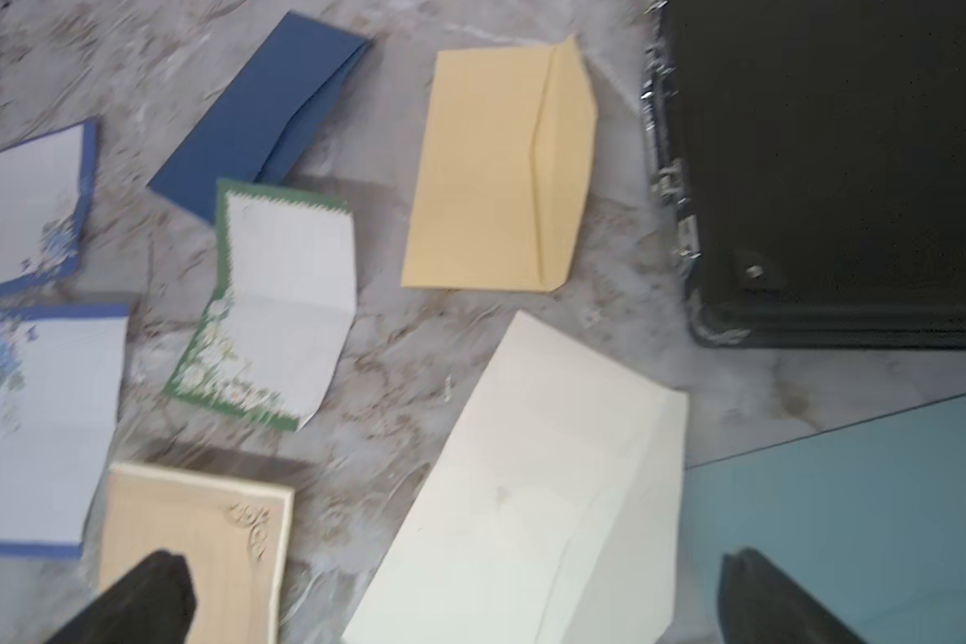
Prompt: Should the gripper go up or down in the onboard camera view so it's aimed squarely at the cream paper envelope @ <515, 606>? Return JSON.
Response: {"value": "down"}

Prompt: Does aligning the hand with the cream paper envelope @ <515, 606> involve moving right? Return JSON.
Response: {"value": true}

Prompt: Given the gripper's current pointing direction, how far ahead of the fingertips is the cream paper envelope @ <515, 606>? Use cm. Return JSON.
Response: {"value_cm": 13.8}

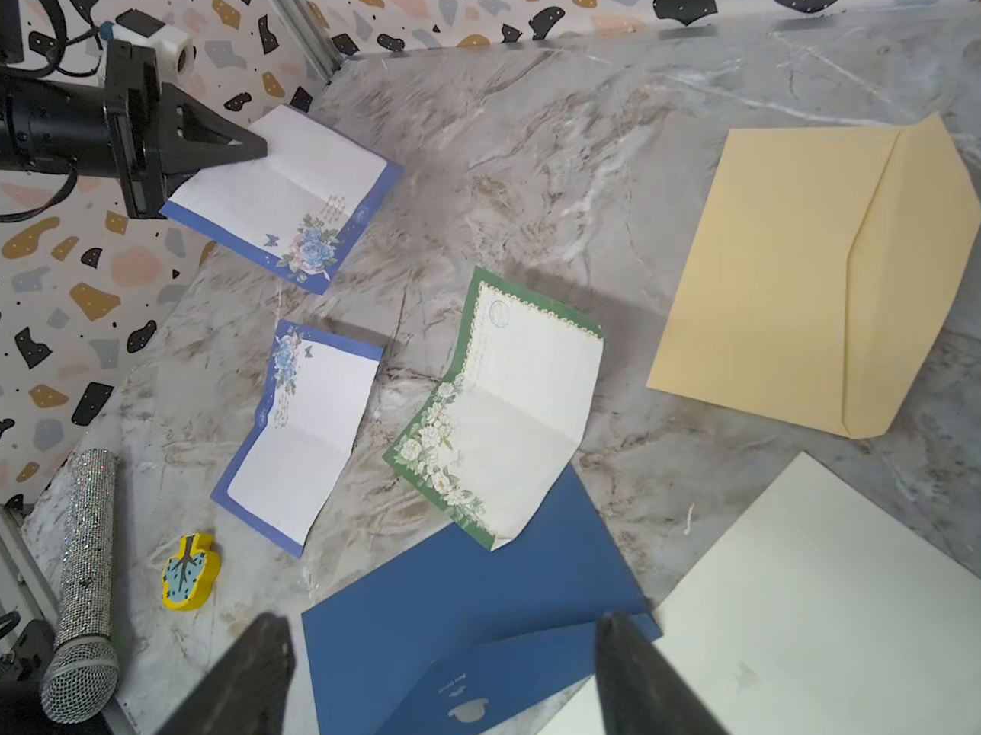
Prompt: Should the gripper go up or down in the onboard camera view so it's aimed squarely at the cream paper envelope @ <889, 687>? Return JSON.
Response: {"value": "down"}

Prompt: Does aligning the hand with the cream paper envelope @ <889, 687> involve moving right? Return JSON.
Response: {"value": true}

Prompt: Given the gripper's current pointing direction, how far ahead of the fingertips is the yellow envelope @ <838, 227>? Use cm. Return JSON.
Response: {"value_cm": 27.2}

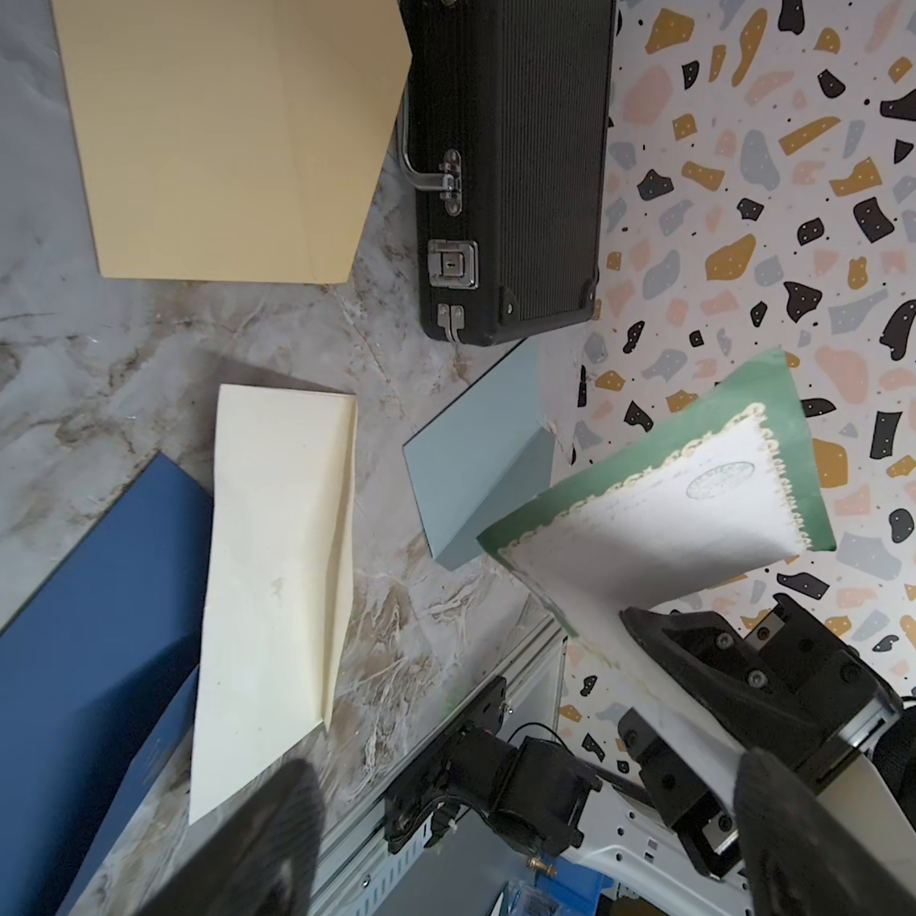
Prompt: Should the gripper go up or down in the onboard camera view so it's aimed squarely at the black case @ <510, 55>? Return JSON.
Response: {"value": "up"}

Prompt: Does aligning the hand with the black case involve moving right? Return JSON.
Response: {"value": false}

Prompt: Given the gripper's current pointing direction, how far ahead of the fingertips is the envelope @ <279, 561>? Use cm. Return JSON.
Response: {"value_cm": 19.6}

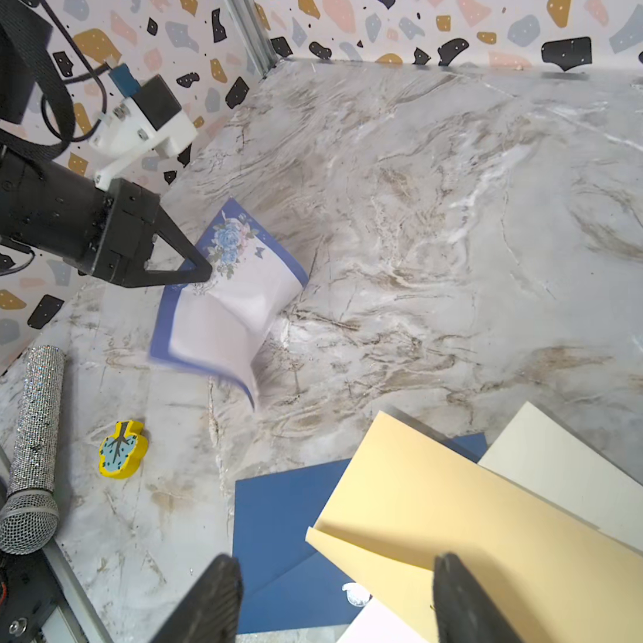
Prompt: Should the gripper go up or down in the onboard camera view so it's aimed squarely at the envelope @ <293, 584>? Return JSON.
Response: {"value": "down"}

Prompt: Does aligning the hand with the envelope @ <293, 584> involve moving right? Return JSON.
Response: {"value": false}

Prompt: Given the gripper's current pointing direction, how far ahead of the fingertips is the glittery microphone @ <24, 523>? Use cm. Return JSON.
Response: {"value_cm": 19.7}

